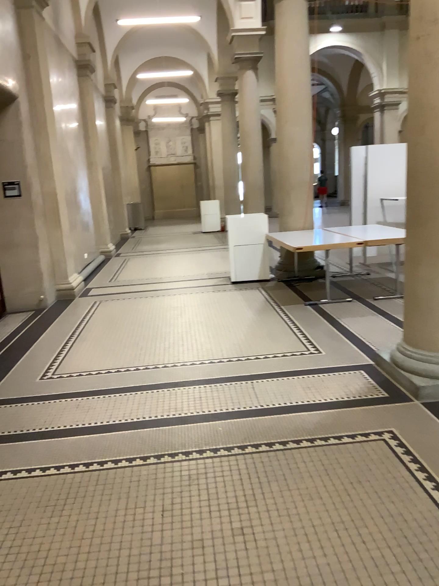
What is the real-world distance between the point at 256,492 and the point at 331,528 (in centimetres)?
42

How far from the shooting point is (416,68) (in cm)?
311

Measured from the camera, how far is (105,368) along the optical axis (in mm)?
4180

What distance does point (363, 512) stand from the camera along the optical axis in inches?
86.3

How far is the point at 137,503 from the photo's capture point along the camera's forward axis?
2.38 meters

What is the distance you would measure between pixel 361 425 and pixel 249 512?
3.36 feet

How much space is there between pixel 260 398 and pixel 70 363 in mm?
1844

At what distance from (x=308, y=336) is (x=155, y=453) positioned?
226 cm

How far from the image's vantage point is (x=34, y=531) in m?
2.22

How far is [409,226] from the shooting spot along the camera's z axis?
10.9 ft

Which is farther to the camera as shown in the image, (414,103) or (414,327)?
(414,327)

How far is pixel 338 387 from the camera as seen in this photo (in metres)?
3.52

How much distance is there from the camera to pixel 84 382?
392cm

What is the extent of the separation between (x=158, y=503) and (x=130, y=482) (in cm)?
25

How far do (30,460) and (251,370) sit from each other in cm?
179

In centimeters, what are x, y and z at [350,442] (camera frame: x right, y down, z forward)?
(75, 88, 278)

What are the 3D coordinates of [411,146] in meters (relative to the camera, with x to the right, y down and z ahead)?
(1.25, -0.90, 3.15)

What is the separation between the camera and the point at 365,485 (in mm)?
2389

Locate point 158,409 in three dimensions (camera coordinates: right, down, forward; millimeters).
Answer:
(-417, 846, 3352)
